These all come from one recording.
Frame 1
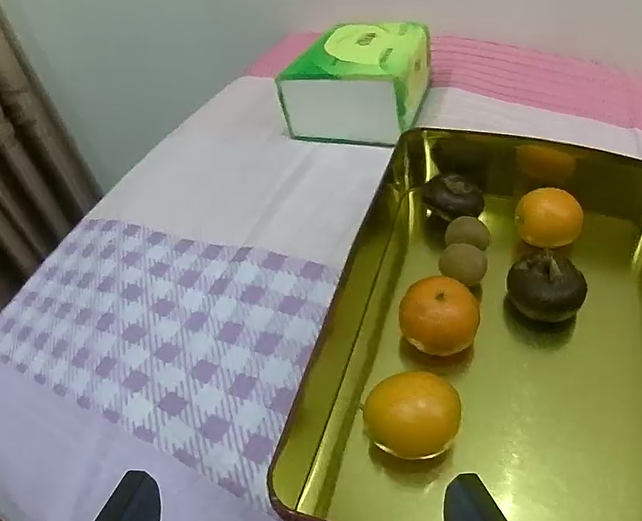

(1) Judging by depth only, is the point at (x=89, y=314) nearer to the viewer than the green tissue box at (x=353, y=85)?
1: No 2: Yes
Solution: 2
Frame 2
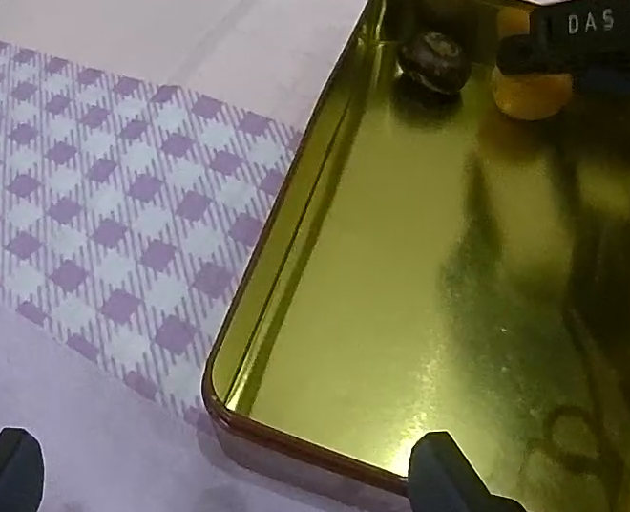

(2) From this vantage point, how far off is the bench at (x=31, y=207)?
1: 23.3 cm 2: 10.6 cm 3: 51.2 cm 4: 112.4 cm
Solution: 1
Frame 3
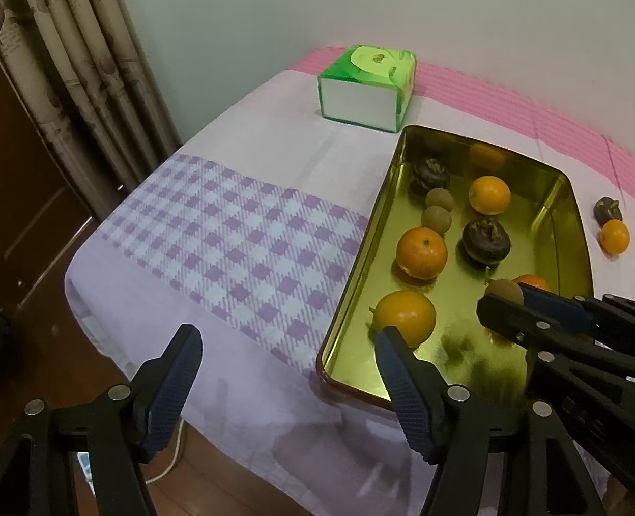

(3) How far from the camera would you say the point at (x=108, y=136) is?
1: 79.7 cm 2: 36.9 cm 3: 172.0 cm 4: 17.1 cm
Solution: 1
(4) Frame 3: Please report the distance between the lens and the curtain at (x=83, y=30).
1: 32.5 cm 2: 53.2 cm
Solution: 2
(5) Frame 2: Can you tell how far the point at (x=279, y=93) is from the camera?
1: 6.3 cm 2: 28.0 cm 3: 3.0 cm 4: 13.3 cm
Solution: 2
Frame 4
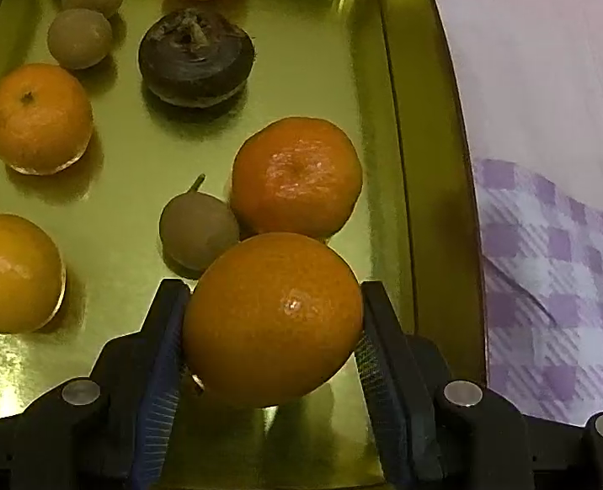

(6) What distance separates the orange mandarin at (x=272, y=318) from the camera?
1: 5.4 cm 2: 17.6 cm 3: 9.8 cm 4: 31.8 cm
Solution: 3
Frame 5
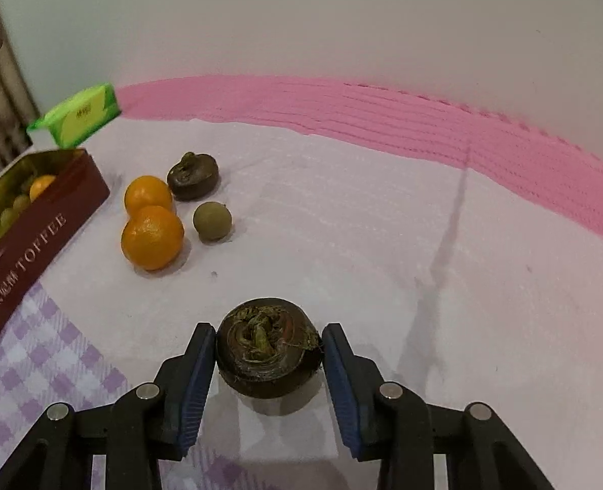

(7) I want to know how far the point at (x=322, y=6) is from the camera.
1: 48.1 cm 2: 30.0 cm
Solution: 2
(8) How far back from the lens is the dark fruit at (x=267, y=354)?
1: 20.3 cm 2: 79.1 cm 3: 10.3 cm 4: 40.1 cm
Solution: 3
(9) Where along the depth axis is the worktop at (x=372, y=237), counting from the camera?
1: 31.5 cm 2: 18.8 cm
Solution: 2
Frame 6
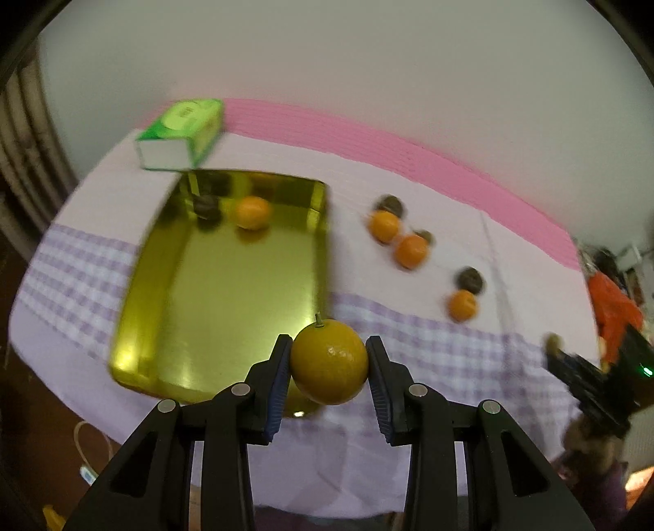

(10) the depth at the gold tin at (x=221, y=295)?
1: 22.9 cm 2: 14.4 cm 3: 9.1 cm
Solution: 1
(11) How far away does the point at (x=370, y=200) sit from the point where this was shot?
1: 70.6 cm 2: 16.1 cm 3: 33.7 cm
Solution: 3
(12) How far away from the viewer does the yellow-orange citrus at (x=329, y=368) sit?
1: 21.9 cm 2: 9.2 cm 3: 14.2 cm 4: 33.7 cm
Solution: 2
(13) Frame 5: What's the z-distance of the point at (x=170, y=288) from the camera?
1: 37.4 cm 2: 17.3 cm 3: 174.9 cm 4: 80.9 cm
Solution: 2
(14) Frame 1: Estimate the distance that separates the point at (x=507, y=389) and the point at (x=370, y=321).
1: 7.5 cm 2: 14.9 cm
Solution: 1
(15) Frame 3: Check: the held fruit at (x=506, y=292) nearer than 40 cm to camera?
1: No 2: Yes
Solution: 2
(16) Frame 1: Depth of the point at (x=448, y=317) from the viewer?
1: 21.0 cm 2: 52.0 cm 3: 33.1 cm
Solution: 1
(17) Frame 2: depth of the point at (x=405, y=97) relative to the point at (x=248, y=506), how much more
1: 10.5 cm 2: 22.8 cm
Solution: 1
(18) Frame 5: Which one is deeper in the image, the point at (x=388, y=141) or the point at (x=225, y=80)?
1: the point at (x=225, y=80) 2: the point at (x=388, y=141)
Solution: 1
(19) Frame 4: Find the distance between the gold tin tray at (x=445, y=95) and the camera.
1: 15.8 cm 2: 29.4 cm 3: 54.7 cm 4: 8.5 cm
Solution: 1
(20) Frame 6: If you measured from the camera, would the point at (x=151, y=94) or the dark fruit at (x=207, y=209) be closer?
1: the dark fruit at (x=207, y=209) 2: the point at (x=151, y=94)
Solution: 1
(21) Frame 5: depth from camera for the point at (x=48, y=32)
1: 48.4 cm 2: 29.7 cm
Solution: 1
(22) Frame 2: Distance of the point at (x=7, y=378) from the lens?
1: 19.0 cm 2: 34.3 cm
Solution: 1
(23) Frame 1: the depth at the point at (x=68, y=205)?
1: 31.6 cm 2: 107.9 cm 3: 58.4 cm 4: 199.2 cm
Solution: 2
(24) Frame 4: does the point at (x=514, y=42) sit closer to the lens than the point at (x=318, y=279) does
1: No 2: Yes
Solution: 1
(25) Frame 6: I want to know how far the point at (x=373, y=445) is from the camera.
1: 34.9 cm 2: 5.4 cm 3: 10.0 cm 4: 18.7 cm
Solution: 4
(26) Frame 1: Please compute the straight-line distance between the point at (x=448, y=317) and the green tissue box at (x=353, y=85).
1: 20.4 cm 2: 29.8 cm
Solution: 1
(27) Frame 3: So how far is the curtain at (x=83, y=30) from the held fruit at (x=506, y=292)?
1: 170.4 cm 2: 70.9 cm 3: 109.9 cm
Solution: 3
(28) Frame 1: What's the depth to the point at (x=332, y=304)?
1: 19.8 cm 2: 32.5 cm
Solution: 1
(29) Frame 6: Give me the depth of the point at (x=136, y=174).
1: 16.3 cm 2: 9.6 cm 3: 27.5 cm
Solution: 3
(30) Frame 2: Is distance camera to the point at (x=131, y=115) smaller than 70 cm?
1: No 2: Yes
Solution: 2
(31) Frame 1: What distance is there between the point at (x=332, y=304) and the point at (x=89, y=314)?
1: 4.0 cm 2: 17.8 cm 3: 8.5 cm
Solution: 2
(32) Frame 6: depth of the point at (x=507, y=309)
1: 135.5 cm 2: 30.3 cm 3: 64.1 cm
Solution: 2
